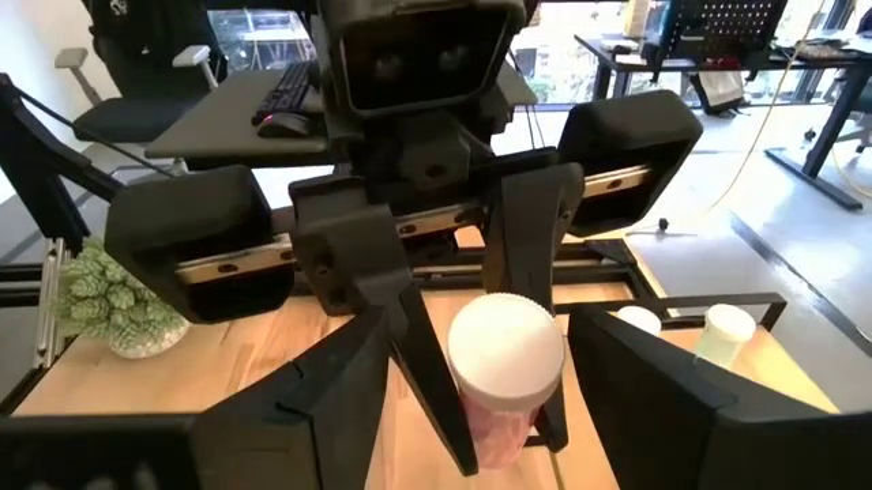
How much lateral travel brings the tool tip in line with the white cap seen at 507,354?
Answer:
3 millimetres right.
